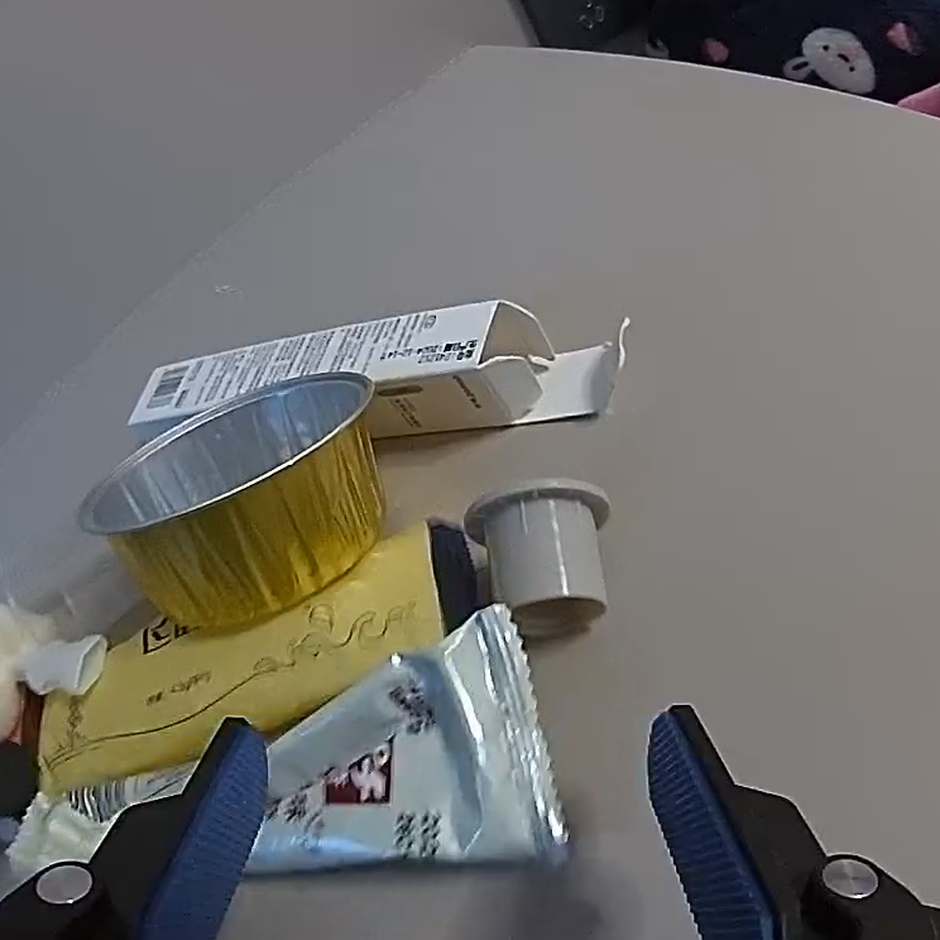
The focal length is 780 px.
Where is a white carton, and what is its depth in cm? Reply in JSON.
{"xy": [428, 344], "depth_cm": 20.3}
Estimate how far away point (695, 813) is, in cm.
9.4
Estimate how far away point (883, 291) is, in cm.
18.2
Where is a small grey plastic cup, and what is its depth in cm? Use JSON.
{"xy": [543, 545], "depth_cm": 15.7}
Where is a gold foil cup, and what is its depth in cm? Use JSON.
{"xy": [253, 507], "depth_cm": 16.8}
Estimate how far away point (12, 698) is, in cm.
20.5
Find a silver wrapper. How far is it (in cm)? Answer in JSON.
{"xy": [417, 772], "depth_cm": 14.4}
